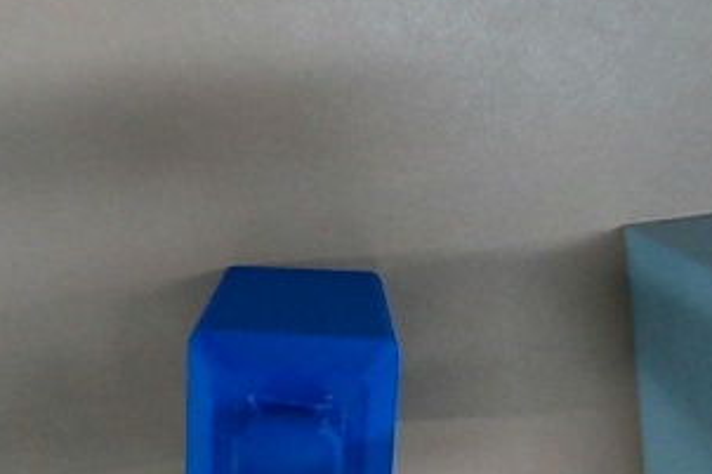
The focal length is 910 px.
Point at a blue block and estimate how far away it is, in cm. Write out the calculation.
Location: (291, 409)
Opposite edges: (188, 396), (396, 404)
Size in pixels = √((396 - 188)² + (404 - 396)²) = 208 px
Physical size ≈ 4.4 cm
Depth = focal length · physical size / size in pixels = 910 · 4.4 / 208 = 19.3 cm
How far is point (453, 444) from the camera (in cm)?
26.8
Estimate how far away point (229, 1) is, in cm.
25.3
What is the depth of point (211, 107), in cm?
25.7
